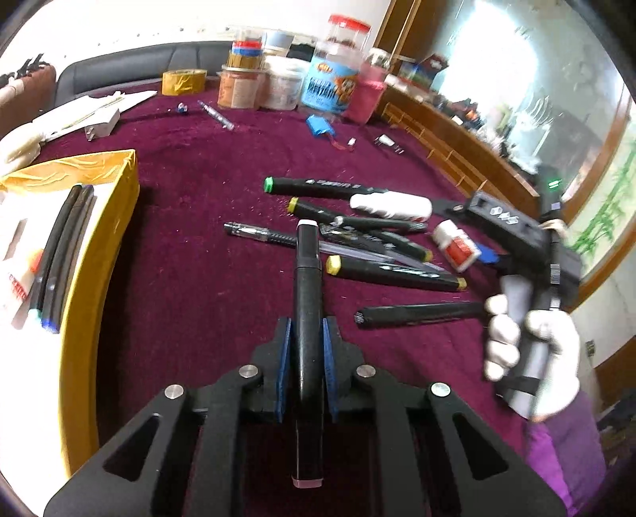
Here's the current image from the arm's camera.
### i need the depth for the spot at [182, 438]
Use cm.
I'd estimate 5.1 cm.

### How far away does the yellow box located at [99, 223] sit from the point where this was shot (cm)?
About 11.0 cm from the camera.

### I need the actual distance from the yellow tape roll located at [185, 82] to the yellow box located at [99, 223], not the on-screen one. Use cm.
Just about 46.5 cm.

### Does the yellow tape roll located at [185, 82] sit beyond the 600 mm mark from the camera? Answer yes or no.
No.

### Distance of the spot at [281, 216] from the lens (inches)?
8.5 in.

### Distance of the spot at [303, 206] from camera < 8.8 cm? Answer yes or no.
No.

